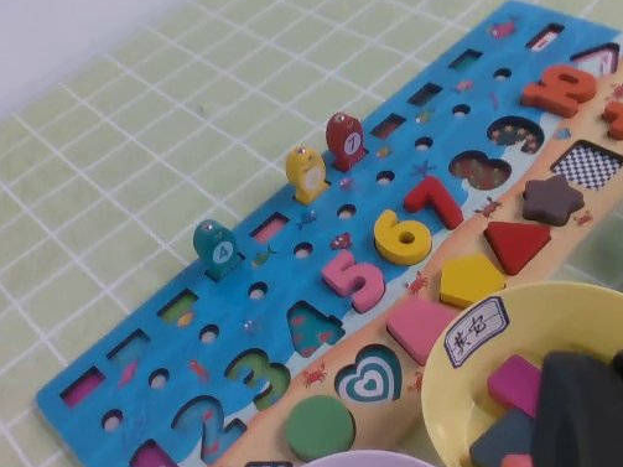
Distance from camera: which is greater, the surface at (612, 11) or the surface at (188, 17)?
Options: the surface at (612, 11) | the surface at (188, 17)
the surface at (188, 17)
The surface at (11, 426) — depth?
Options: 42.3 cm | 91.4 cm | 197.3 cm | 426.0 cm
42.3 cm
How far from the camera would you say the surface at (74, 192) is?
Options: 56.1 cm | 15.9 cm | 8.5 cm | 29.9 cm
56.1 cm
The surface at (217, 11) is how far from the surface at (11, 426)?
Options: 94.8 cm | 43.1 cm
43.1 cm
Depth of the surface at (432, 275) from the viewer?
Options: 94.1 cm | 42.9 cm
42.9 cm
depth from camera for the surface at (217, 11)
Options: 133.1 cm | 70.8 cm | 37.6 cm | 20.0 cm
70.8 cm
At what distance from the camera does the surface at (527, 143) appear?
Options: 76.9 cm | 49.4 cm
49.4 cm
